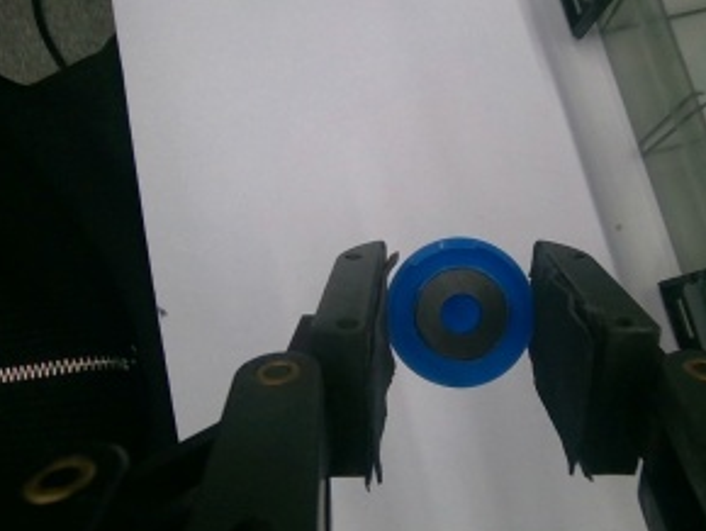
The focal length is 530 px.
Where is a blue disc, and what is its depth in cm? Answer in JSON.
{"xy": [454, 256], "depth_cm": 9.1}
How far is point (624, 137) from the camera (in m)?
0.19
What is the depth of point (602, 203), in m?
0.18
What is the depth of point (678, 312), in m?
0.17
